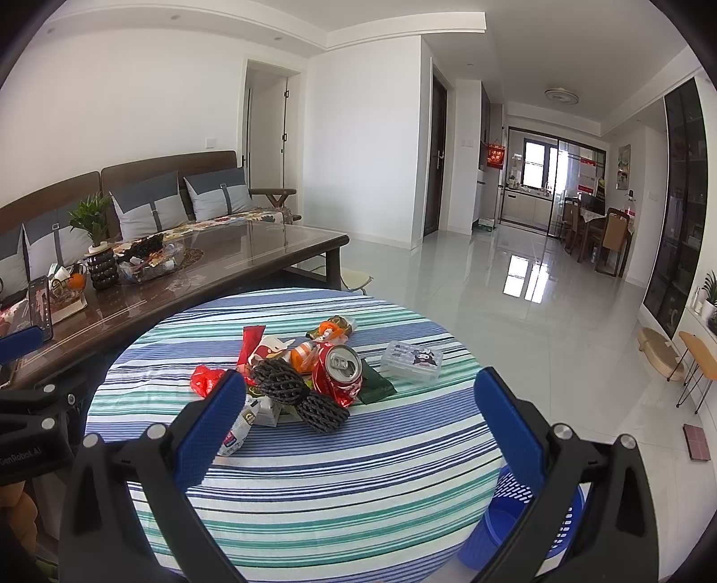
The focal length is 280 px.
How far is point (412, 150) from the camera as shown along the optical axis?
2326 mm

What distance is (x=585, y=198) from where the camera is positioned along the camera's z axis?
349.6 centimetres

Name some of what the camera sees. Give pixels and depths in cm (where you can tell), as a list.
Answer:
- blue slotted waste basket [516,507]
- clear plastic box [412,361]
- crushed red drink can [339,372]: 34.2 cm
- orange-capped bottle [334,328]: 44.4 cm
- dark green wrapper [374,384]: 37.9 cm

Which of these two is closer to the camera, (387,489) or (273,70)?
(387,489)

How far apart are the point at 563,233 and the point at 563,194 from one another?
34.21 inches

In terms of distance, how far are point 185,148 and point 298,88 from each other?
5.406 feet

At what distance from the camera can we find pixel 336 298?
64.9cm

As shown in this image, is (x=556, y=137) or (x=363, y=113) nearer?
(x=363, y=113)

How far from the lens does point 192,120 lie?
1690 millimetres

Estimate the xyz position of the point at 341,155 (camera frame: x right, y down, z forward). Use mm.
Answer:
(-182, -1530, 2690)

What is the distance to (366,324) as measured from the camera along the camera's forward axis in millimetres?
553

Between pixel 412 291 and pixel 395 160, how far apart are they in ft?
4.64

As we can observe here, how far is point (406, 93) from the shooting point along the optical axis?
82.59 inches

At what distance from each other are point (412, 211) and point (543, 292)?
144.9 cm

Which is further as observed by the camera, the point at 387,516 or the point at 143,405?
the point at 143,405

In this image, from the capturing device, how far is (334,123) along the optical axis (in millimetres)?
2574

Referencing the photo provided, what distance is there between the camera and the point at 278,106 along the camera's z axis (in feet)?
8.95

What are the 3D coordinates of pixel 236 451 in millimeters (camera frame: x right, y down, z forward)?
(-143, 182, 266)
